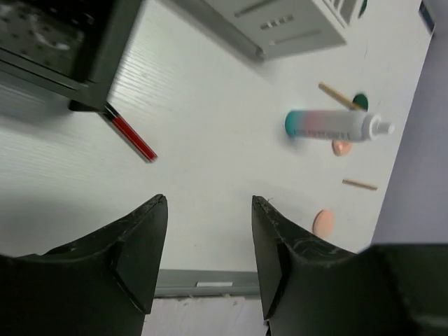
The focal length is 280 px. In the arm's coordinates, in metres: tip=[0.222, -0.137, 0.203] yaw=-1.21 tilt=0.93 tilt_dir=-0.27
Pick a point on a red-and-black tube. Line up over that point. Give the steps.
Red-and-black tube: pixel (130, 134)
Spot straight below the gripper: (105, 160)
Gap right in the image ≈ 0.025 m
Gap up in the image ≈ 0.028 m
Image right, in the arm's axes = (cos(yaw), sin(yaw)) = (cos(-1.21), sin(-1.21)) = (0.353, -0.936)
Image up, in the arm's axes = (-sin(yaw), cos(yaw)) = (0.936, 0.353)
Move = gap right × image right + gap up × image up = 0.025 × (0.353, -0.936) + 0.028 × (0.936, 0.353) = (0.035, -0.014) m
Target = tip + move = (0.222, -0.137) + (0.035, -0.014) = (0.257, -0.151) m
Distance to move = √(0.035² + (-0.014)²) = 0.038 m
Already lined up (within 0.02 m)? 0.038 ≥ 0.02, so no
